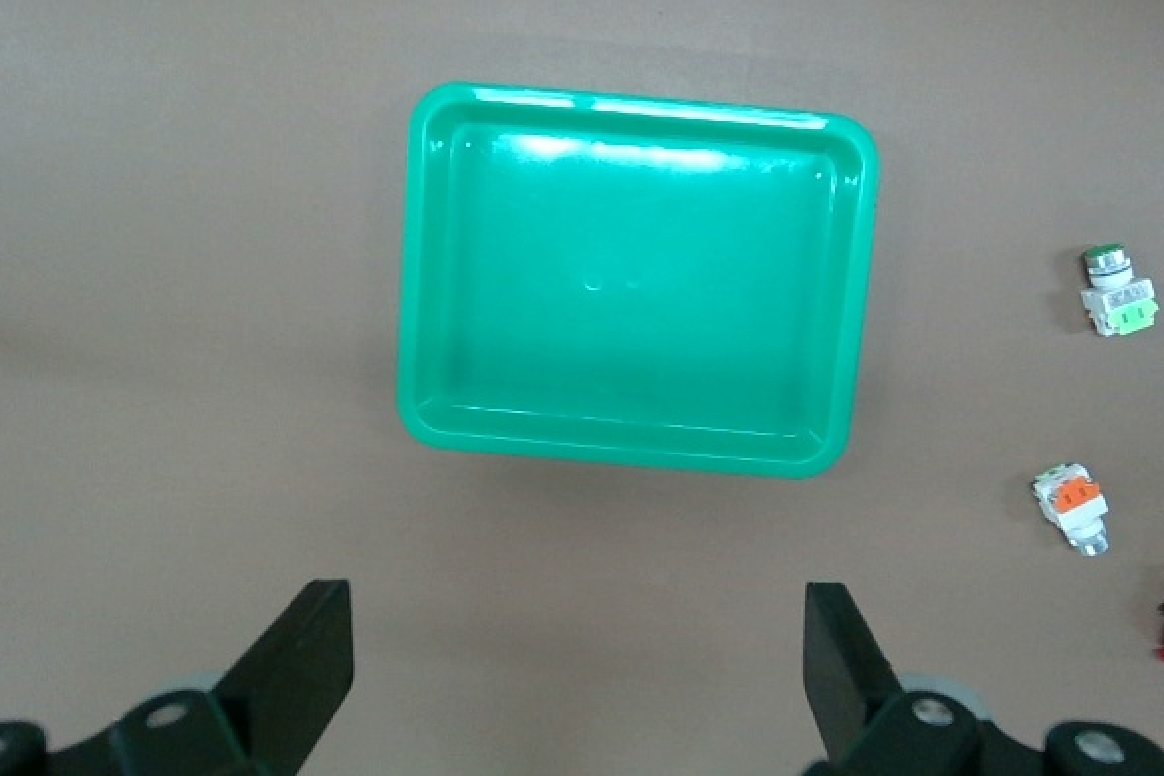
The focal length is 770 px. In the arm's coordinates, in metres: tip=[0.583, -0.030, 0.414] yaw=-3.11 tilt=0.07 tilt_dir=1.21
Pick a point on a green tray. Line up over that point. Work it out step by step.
Green tray: at (637, 270)
Where the gripper would land: (629, 308)
Offset right in the image ≈ 0.006 m
Offset up in the image ≈ 0.029 m
Image right, in the arm's axes = (cos(yaw), sin(yaw)) = (cos(-3.11), sin(-3.11)) = (-1.000, -0.032)
Image up, in the arm's axes = (-sin(yaw), cos(yaw)) = (0.032, -1.000)
Move = offset right × image right + offset up × image up = 0.006 × (-1.000, -0.032) + 0.029 × (0.032, -1.000) = (-0.005, -0.029) m
New position = tip + move = (0.583, -0.030) + (-0.005, -0.029) = (0.578, -0.059) m
Length of the move = √((-0.005)² + (-0.029)²) = 0.029 m
Lined up to begin with (within 0.02 m)? 0.029 ≥ 0.02, so no
